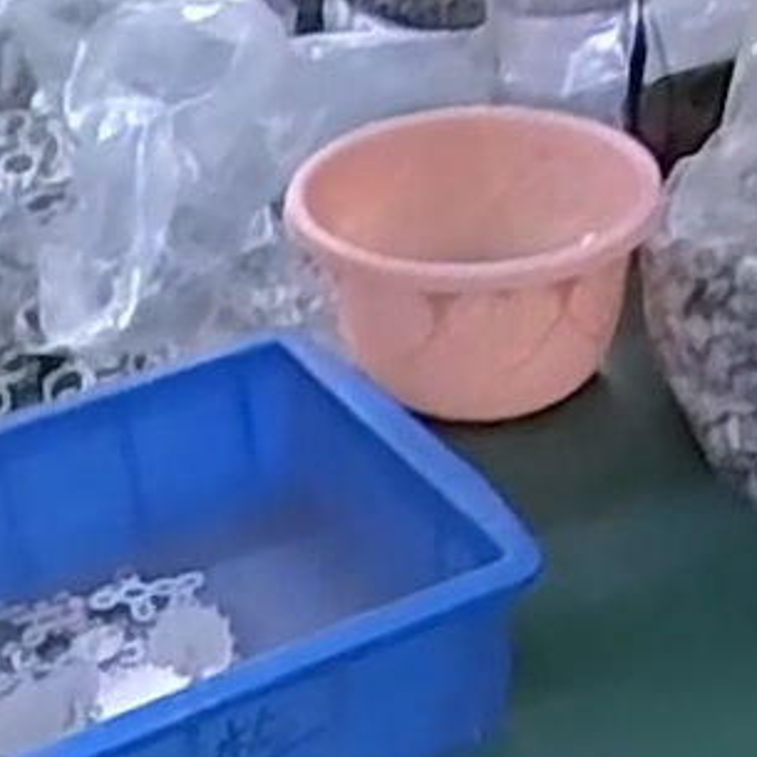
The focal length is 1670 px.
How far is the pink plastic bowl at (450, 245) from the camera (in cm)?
69.0
